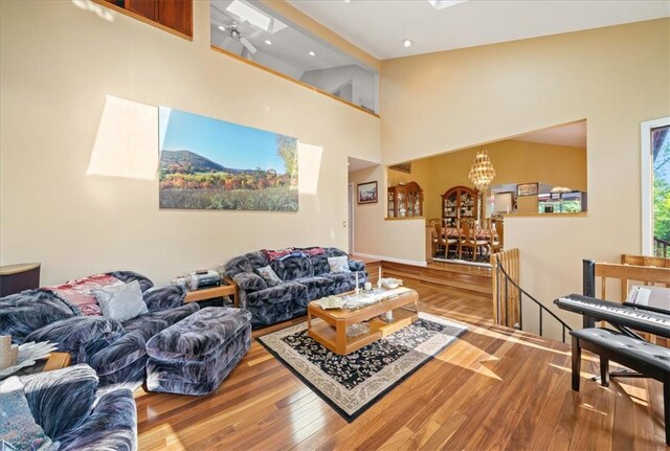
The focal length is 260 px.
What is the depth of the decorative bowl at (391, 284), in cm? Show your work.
Opposite edges: (381, 283), (402, 283)
Physical size ≈ 28.5 cm
Apparent size = 402 − 381 = 21 px
Depth = focal length × physical size ÷ apparent size = 260 × 28.5 ÷ 21 = 352.9 cm
